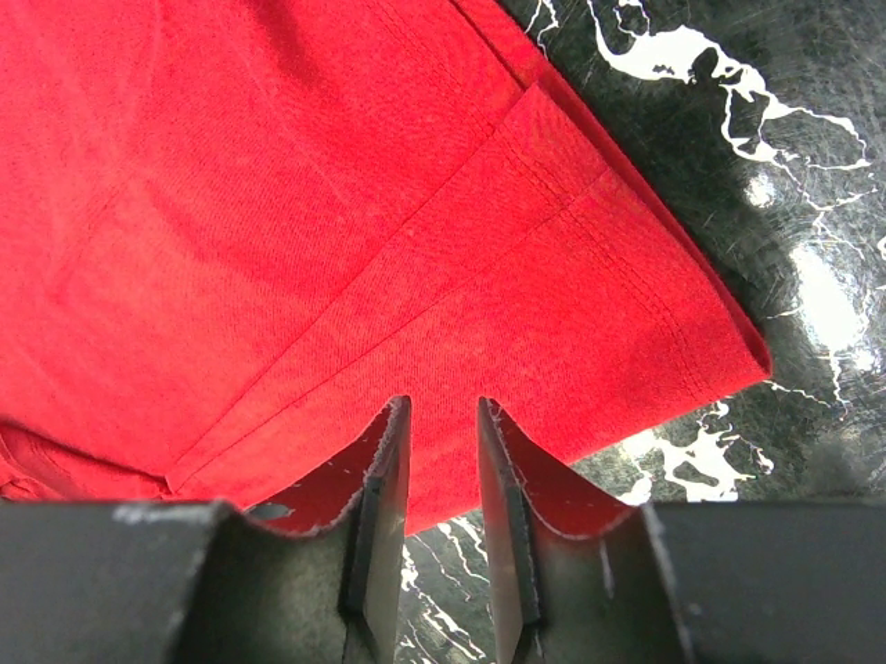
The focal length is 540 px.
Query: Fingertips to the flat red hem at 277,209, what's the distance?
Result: 150 millimetres
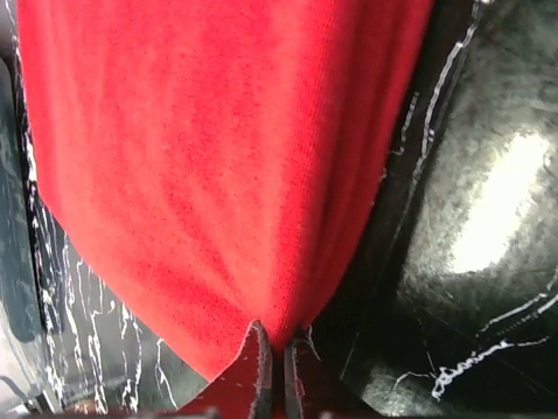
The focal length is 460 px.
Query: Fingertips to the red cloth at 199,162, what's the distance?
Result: 64 millimetres
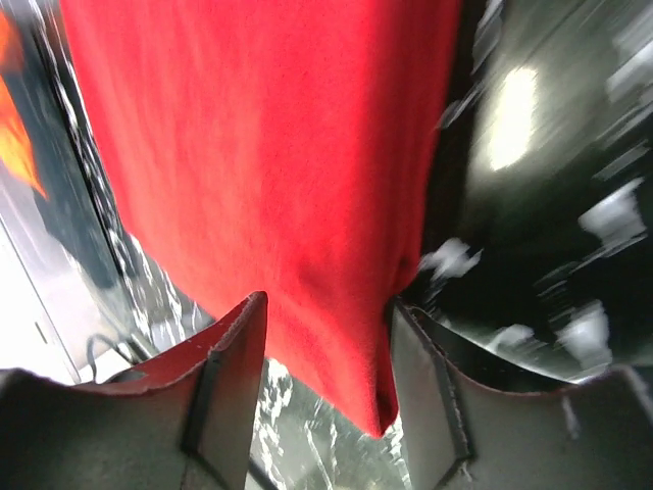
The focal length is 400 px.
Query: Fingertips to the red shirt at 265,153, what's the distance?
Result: 60 millimetres
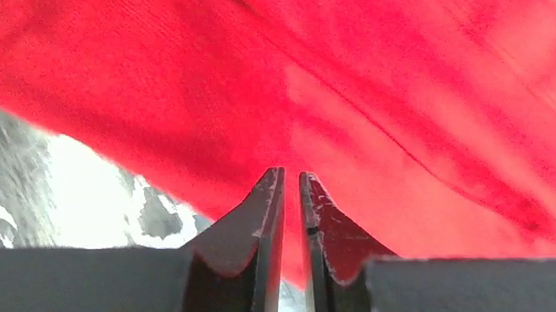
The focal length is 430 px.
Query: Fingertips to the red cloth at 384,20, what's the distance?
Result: 66 millimetres
